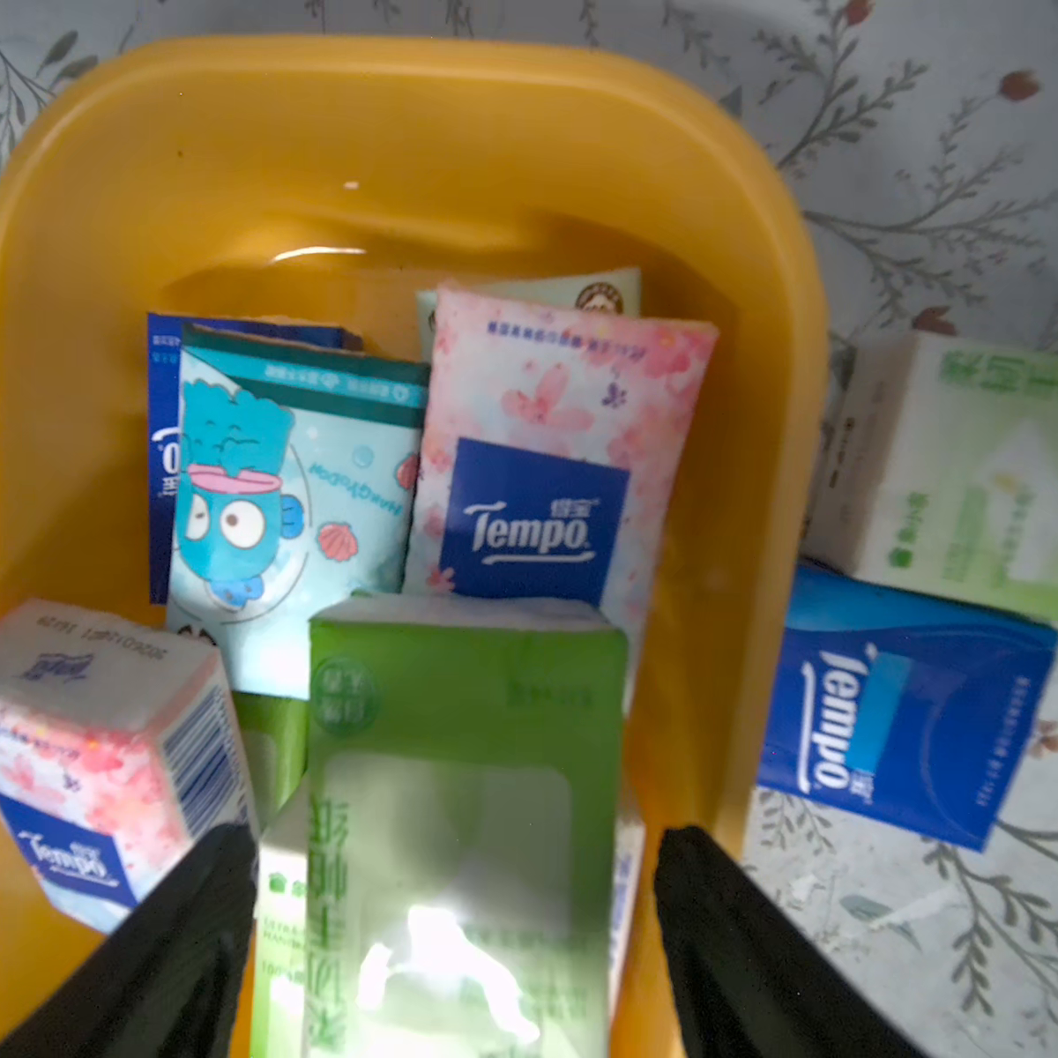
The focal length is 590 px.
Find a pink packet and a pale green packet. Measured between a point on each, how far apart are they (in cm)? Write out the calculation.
Pink packet: at (561, 391), depth: about 10.8 cm
Pale green packet: at (466, 696), depth: about 9.2 cm
Offset across the image: about 5.0 cm
Depth offset = 10.8 - 9.2 = 1.6 cm
Total distance = sqrt(offset across the image^2 + depth offset^2) = sqrt(5.0^2 + 1.6^2) = 5.2 cm
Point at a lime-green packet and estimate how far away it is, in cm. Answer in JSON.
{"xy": [1048, 487], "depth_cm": 12.6}
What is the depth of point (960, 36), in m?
0.14
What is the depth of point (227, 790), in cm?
13.2
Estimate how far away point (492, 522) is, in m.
0.11
